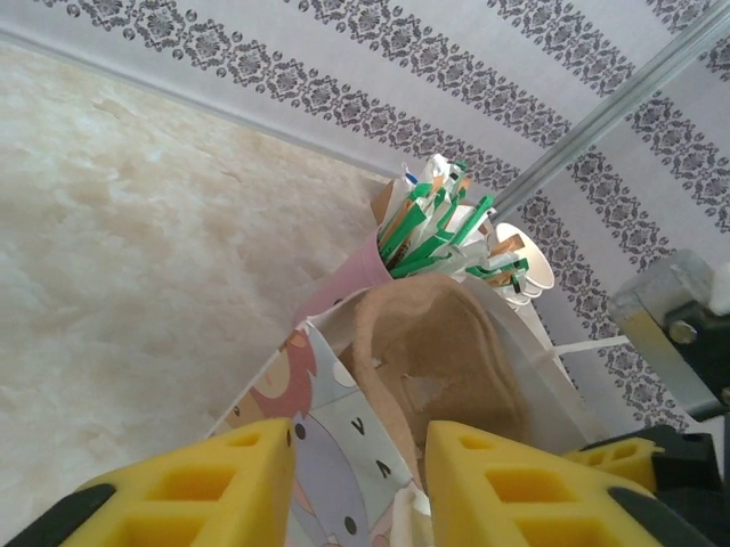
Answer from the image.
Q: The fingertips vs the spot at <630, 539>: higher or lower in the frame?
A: Higher
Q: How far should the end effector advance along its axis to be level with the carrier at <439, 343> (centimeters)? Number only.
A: 11.9
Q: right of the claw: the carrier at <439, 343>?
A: Yes
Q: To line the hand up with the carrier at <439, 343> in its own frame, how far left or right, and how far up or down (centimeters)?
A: 4.0 right / 5.7 down
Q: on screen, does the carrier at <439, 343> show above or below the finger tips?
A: Above
